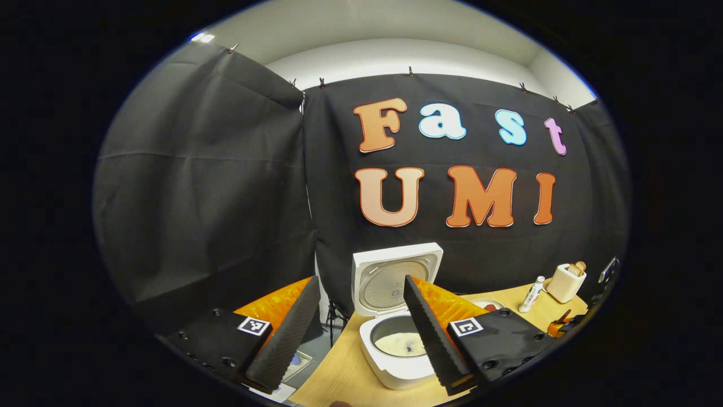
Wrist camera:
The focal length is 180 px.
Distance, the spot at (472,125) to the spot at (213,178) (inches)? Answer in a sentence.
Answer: A string stretched from the spot at (472,125) to the spot at (213,178) would measure 41.6 inches.
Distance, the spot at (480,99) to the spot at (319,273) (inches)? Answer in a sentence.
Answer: A string stretched from the spot at (480,99) to the spot at (319,273) would measure 55.9 inches.
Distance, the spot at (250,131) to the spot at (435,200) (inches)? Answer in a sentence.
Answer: A string stretched from the spot at (250,131) to the spot at (435,200) would measure 32.7 inches.
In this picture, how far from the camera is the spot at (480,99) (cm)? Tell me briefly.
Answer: The spot at (480,99) is at a depth of 61.4 centimetres.
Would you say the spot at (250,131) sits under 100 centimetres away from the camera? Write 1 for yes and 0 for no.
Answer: 1
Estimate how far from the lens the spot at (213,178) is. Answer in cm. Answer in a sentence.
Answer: The spot at (213,178) lies at roughly 41.2 centimetres from the camera.
